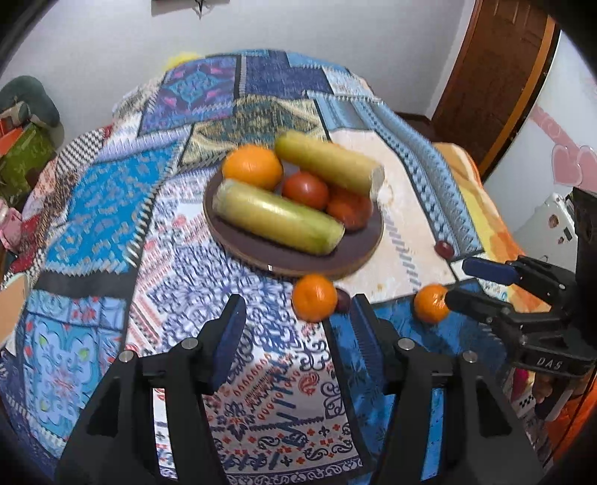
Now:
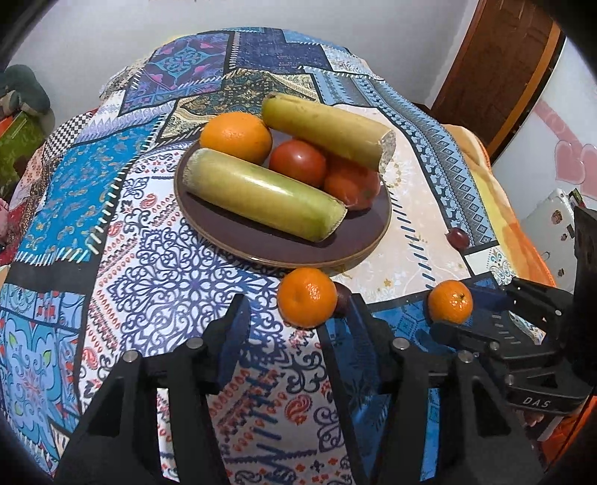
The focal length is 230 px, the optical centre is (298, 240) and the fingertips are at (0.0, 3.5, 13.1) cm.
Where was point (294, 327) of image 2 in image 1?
[304, 321]
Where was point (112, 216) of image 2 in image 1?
[146, 233]
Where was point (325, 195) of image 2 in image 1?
[327, 218]
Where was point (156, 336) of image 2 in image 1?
[195, 331]
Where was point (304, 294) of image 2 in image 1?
[312, 296]
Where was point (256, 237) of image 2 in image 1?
[273, 252]
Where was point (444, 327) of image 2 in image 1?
[427, 323]
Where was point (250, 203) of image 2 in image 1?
[268, 226]
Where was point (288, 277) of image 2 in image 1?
[299, 283]
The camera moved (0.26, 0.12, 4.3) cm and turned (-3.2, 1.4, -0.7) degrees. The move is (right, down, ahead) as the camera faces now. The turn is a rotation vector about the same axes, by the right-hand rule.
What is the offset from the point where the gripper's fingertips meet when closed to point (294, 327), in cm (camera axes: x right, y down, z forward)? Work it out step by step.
Same point in image 1: (304, 321)
Lens distortion: small
With the camera's turn undone = (304, 321) rotated by (3.2, -1.4, 0.7) degrees = (297, 307)
Parallax in y = 307 - 327 = -20 px
Pixels from centre = 307 - 240 = 67 px
Depth = (focal length × move down - pixels from centre × move ahead) / parallax = (230 × 0.12 - 67 × 4.3) / (-20) = (27.6 - 288.1) / (-20) = -260.5 / (-20) = 13.0 cm
Right of the camera ≈ -0.3 cm
Down from the camera ≈ 5.1 cm
From the fingertips = (right, down, depth) - fingertips = (-0.3, 5.1, 13.0) - (0.0, 3.5, 13.1) = (-0.3, 1.6, -0.1) cm
If I closed now, would that point be between the fingertips? maybe
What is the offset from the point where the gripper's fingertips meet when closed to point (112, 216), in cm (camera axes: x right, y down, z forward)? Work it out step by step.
Same point in image 1: (146, 233)
Lens distortion: too large to triangulate
Estimated depth ≈ 15.3 cm
Right of the camera ≈ -16.5 cm
Down from the camera ≈ -2.2 cm
From the fingertips = (right, down, depth) - fingertips = (-16.5, -2.2, 15.3) - (0.0, 3.5, 13.1) = (-16.5, -5.7, 2.2) cm
If I closed now, would that point be between the fingertips? no
